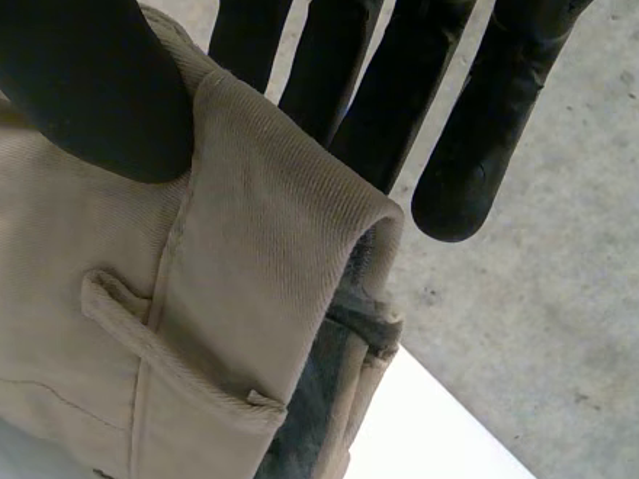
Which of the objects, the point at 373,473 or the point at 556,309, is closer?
the point at 373,473

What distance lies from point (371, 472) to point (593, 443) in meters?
0.344

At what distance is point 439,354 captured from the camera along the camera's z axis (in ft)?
2.425

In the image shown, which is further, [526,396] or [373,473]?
[526,396]

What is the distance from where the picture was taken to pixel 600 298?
2.196ft

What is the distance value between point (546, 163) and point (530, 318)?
183 millimetres

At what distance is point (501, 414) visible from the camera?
2.347 ft

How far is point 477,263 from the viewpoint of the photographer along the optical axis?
0.716 meters

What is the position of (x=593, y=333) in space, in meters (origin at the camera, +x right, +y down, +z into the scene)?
(0.308, 0.106, 0.674)

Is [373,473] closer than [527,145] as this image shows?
Yes

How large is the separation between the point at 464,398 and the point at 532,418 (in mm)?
79

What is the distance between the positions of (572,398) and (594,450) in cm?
6.2

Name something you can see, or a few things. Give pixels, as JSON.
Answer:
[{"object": "waistband", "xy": [251, 215]}]

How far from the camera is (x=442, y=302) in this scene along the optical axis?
73.4 centimetres

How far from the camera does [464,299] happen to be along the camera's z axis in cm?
72.4

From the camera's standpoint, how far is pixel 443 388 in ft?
2.390

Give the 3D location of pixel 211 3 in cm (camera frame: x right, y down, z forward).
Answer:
(-16.1, -35.1, 83.0)

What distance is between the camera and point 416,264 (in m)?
0.743
